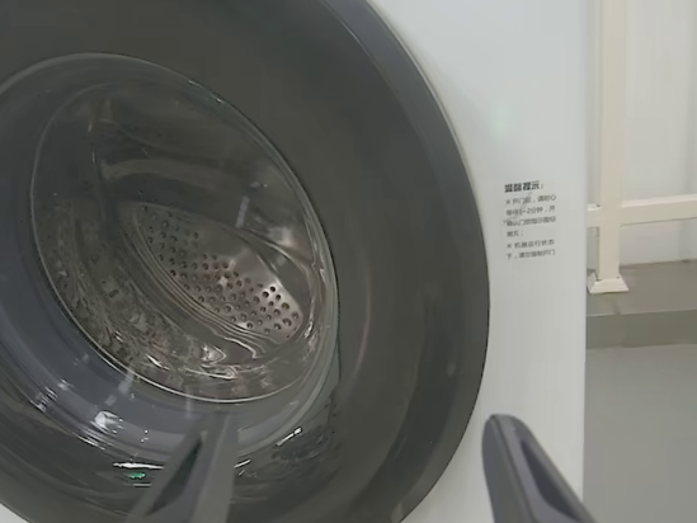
Tell me the distance from the camera to pixel <499, 326>.
A: 8.6 centimeters
B: 40.9 centimeters
C: 14.5 centimeters
D: 24.4 centimeters
=> B
Which is farther from the spot the photo was taken from, pixel <26, 61> or pixel <20, 331>?
A: pixel <26, 61>
B: pixel <20, 331>
=> B
What depth would a depth sensor at the camera report for pixel <394, 331>?
A: 319.0 centimeters
B: 157.4 centimeters
C: 77.7 centimeters
D: 38.3 centimeters
=> D
Tell me the distance from the camera to pixel <314, 462>.
A: 95.2 centimeters
B: 20.2 centimeters
C: 206.9 centimeters
D: 43.8 centimeters
=> D
How far away from the viewer does pixel <60, 409> sit?
A: 30.4 centimeters
B: 51.0 centimeters
C: 10.8 centimeters
D: 18.1 centimeters
=> B
